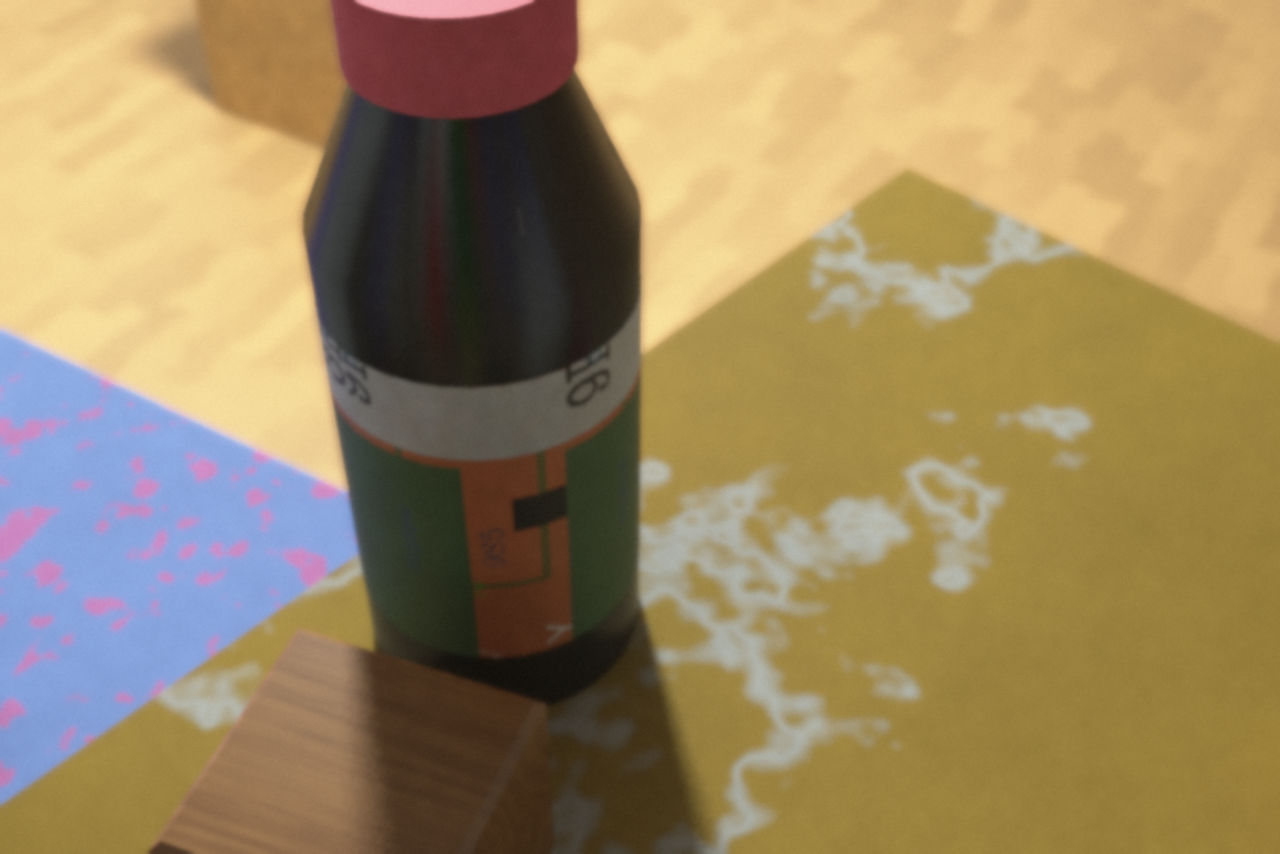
What's the spatial distance between the bottle at pixel (482, 340) and the spot at (90, 553)? I need it in centimeters. Round it. Digits only. 12
From where this photo was taken, how far away is the bottle at pixel (482, 340)? I need it in centimeters. Round it. Digits only. 19
Need the closer of the spot at (75, 18) and the spot at (608, 175) to the camera. spot at (608, 175)
Find which of the spot at (487, 537) and the spot at (90, 553) lies farther from the camera. spot at (90, 553)
Give me the depth of the spot at (280, 254). I need it in centimeters. Round it. Digits only. 187
The spot at (191, 755) is how far from the camera? I need it in centimeters. Round it. Digits only. 24
how far away is the spot at (388, 769) from the camera in this shot
I need it in centimeters. Round it. Digits only. 20
